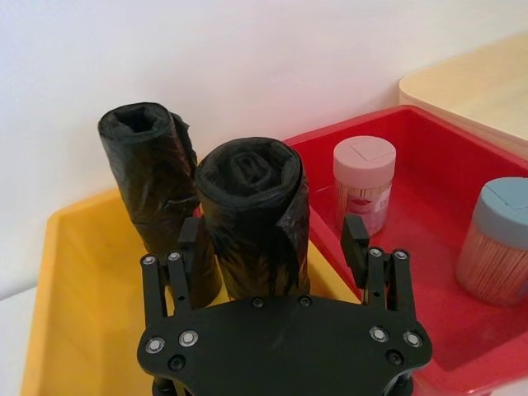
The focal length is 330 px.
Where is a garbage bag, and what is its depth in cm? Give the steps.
Location: (252, 183)
Edges: (205, 221), (309, 213)
Apparent size = √((309 − 205)² + (221 − 213)²) = 104 px
True size ≈ 3.9 cm
Depth = focal length × true size ÷ apparent size = 330 × 3.9 ÷ 104 = 12.4 cm
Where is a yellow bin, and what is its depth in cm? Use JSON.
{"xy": [88, 319], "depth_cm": 25.1}
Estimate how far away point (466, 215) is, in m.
0.312
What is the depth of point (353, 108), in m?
0.393
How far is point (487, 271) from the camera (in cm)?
22.8
